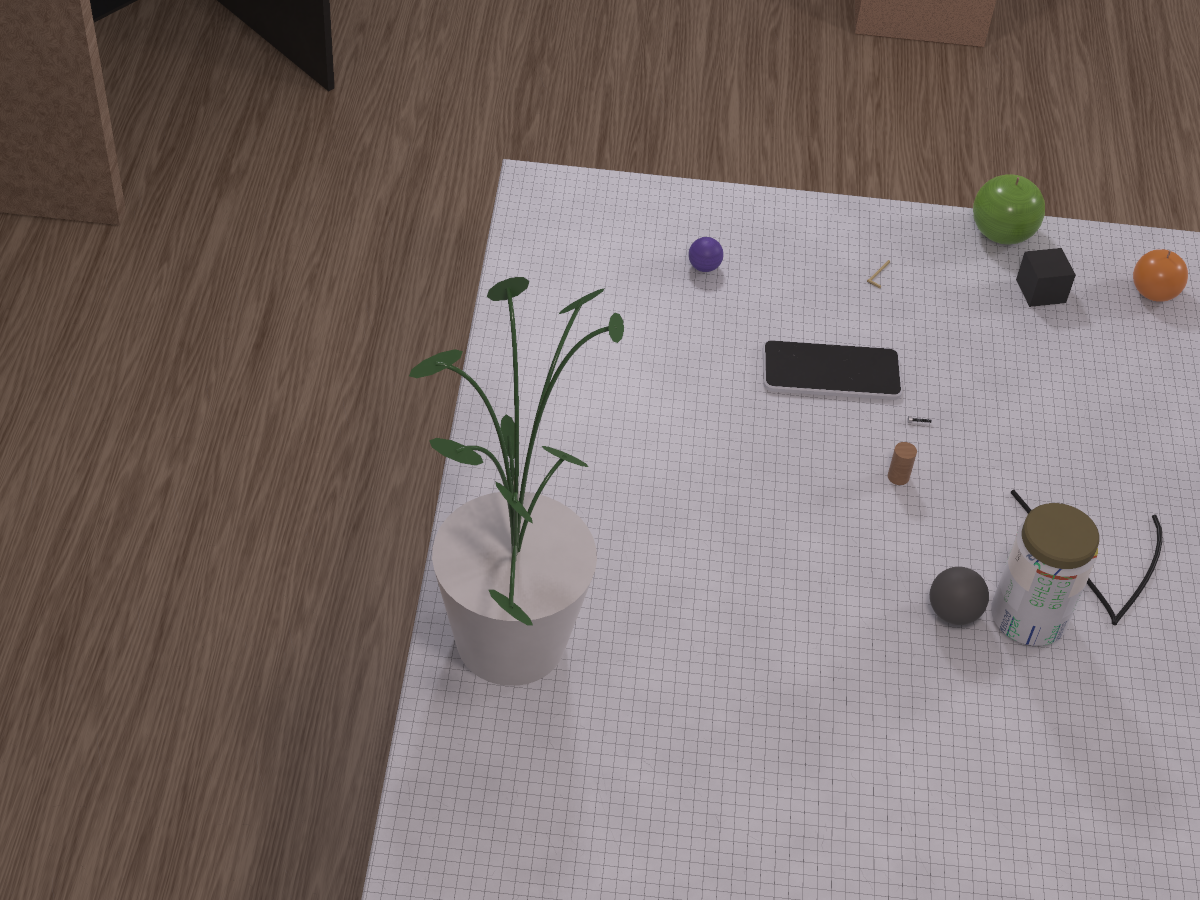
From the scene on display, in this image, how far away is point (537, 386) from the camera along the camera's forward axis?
201.3 centimetres

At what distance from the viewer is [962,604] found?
1.799 m

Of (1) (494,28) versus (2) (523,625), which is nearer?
(2) (523,625)

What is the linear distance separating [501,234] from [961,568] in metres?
0.682

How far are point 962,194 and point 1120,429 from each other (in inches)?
53.36

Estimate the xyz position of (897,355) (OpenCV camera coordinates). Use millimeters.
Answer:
(326, -103, 2065)

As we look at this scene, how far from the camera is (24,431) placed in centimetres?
282.2

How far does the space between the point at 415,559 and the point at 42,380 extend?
671 mm

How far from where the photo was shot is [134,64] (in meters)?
3.407

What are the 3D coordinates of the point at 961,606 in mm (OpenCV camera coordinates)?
(345, 149, 1799)

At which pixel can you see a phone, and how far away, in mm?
(831, 370), 2044 mm

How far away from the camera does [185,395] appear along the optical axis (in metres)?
2.889

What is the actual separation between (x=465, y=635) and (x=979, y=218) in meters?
0.852

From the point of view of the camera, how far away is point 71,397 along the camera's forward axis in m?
2.872

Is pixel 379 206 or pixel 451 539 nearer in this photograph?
pixel 451 539

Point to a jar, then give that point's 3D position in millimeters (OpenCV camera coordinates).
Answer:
(1045,574), at (411, 115, 1741)

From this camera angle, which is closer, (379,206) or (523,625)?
(523,625)

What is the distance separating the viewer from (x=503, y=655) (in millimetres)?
1706

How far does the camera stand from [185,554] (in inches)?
105.88
